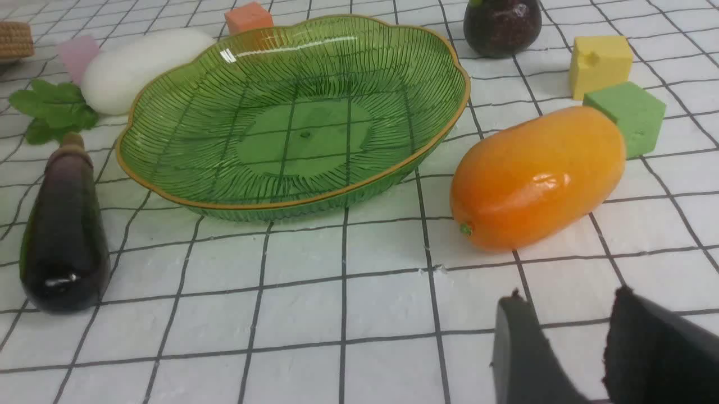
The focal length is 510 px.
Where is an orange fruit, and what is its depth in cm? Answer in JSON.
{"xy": [536, 176], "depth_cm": 24.9}
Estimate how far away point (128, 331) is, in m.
0.279
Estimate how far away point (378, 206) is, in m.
0.323
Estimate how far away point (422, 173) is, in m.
0.342
